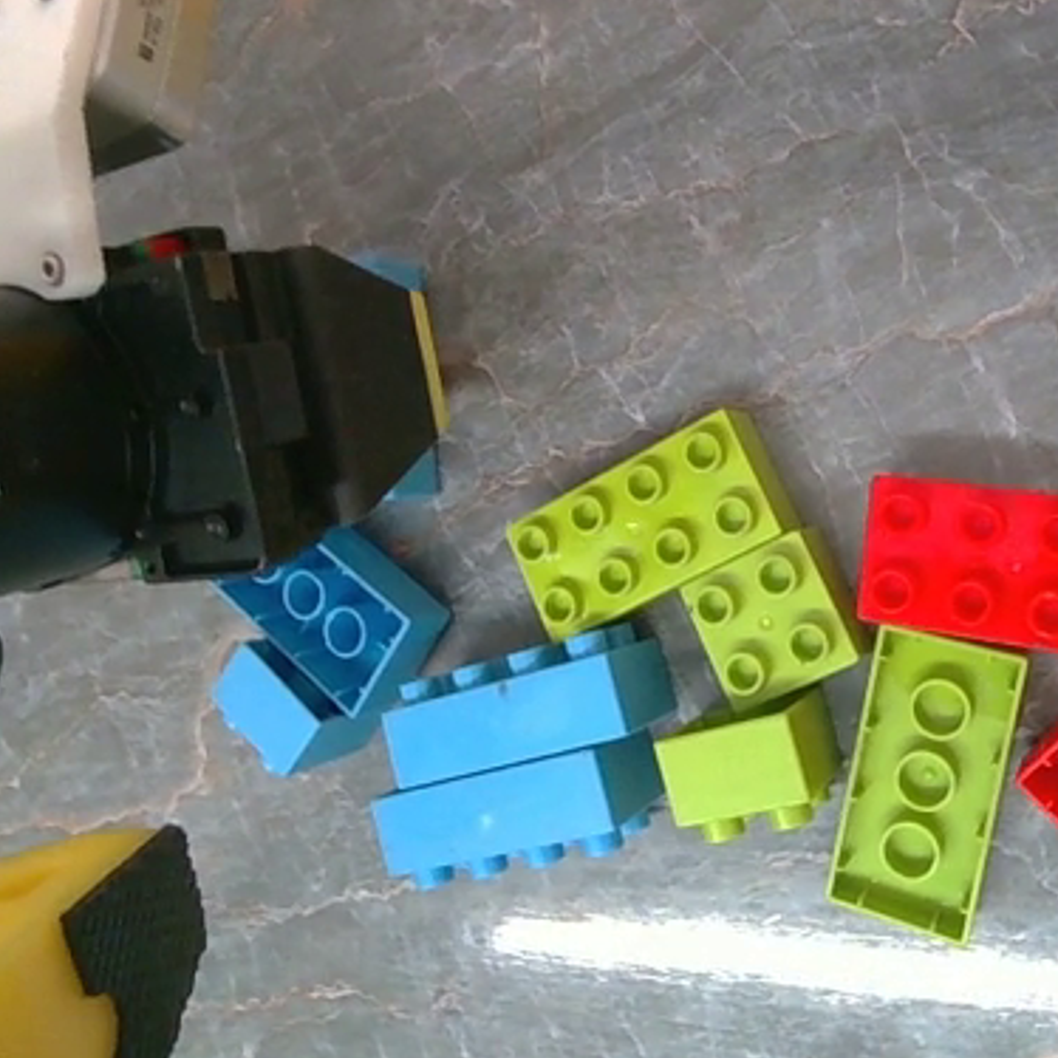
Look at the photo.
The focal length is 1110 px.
| the lime green lego seen at (x=940, y=719) grip opening | 0.03m. |
| longest side of the lime green lego seen at (x=940, y=719) | 0.06m. |
| range to the lime brick seen at (x=762, y=762) | 0.23m. |
